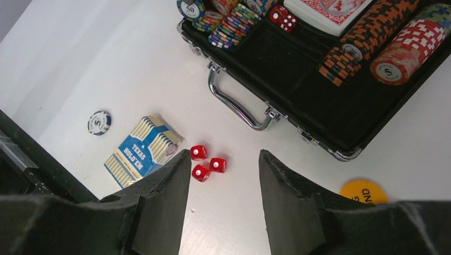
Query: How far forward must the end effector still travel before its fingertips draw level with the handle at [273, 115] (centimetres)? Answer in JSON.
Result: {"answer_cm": 10.0}
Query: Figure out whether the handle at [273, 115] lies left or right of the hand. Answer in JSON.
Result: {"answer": "right"}
